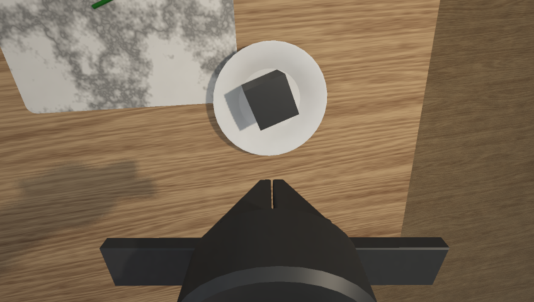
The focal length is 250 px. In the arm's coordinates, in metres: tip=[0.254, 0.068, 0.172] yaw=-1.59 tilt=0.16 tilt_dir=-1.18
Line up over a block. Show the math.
Block: at (270, 99)
Spot straight below the gripper: (245, 102)
Gap right in the image ≈ 0.027 m
Gap up in the image ≈ 0.015 m
Image right, in the arm's axes = (cos(yaw), sin(yaw)) = (cos(-1.59), sin(-1.59)) = (-0.019, -1.000)
Image up, in the arm's axes = (-sin(yaw), cos(yaw)) = (1.000, -0.019)
Move = gap right · image right + gap up · image up = 0.027 · (-0.019, -1.000) + 0.015 · (1.000, -0.019) = (0.014, -0.027) m
Goal = tip + move = (0.254, 0.068) + (0.014, -0.027) = (0.268, 0.041) m
Length of the move = √(0.014² + (-0.027)²) = 0.030 m
Lined up before moving (within 0.02 m)? 0.030 ≥ 0.02, so no
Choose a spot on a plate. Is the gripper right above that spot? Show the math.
Plate: at (240, 111)
Spot straight below the gripper: (245, 102)
Gap right in the image ≈ -0.007 m
Gap up in the image ≈ -0.013 m
Image right, in the arm's axes = (cos(yaw), sin(yaw)) = (cos(-1.59), sin(-1.59)) = (-0.019, -1.000)
Image up, in the arm's axes = (-sin(yaw), cos(yaw)) = (1.000, -0.019)
Move = gap right · image right + gap up · image up = -0.007 · (-0.019, -1.000) + (-0.013) · (1.000, -0.019) = (-0.013, 0.007) m
Goal = tip + move = (0.254, 0.068) + (-0.013, 0.007) = (0.241, 0.075) m
Length of the move = √((-0.013)² + 0.007²) = 0.015 m
Lined up (within 0.02 m)? 0.015 < 0.02, so yes
